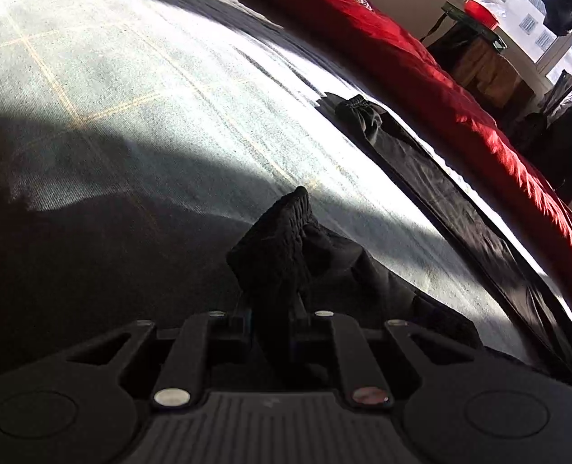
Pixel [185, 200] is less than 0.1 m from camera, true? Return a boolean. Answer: false
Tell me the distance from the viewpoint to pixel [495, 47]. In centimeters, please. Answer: 135.4 cm
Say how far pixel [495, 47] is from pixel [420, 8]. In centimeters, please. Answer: 81.4 cm
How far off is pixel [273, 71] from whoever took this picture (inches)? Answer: 18.1 in
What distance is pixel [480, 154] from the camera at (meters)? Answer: 0.709 m
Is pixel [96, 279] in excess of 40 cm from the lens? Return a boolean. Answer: false
